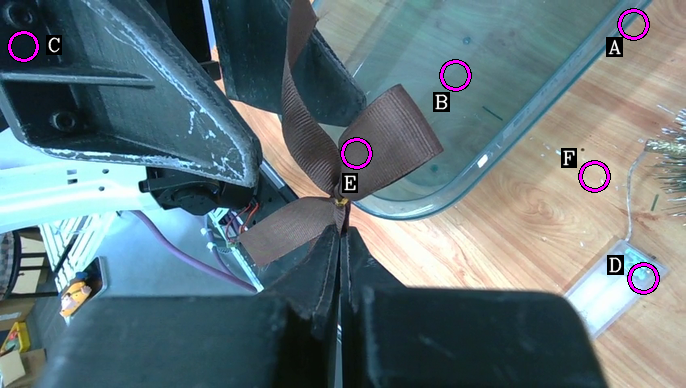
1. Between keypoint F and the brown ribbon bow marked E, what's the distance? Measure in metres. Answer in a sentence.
The distance separating keypoint F and the brown ribbon bow marked E is roughly 0.265 m.
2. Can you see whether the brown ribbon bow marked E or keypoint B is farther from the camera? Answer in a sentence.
Between the brown ribbon bow marked E and keypoint B, the more distant from the lens is keypoint B.
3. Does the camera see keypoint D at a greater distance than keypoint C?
yes
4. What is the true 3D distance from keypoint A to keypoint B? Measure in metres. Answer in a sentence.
The Euclidean distance from keypoint A to keypoint B measures 0.143 m.
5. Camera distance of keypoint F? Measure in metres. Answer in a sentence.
From the viewpoint of this photo, keypoint F is 0.284 m away.
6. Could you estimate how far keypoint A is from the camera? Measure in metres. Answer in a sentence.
Relative to the camera, keypoint A sits at a depth of 0.282 m.
